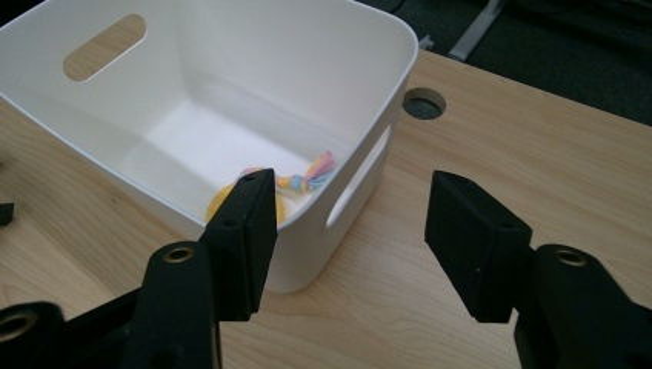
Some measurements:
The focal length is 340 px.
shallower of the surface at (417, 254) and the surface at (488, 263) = the surface at (488, 263)
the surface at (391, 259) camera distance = 288 millimetres
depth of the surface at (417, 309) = 267 millimetres
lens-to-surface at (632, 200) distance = 309 millimetres
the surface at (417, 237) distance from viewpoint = 297 millimetres
